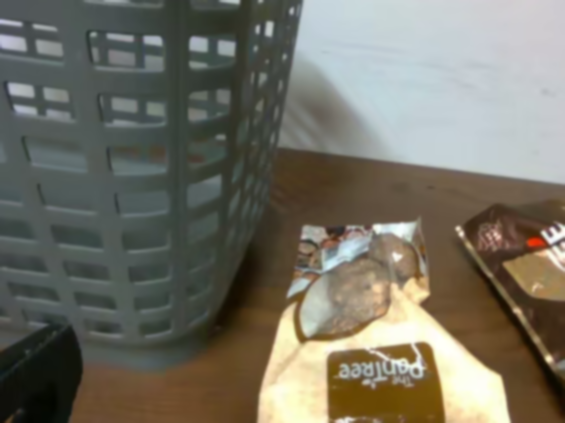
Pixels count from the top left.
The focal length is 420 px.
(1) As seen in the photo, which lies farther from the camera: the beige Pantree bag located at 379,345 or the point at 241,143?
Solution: the beige Pantree bag located at 379,345
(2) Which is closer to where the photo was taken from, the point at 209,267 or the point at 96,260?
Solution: the point at 96,260
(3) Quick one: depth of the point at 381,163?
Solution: 612 mm
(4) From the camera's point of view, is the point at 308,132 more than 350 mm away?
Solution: yes
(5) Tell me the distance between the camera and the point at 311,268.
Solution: 384 mm
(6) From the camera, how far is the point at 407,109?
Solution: 581 mm
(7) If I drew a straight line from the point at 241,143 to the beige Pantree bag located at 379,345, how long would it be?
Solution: 160 mm
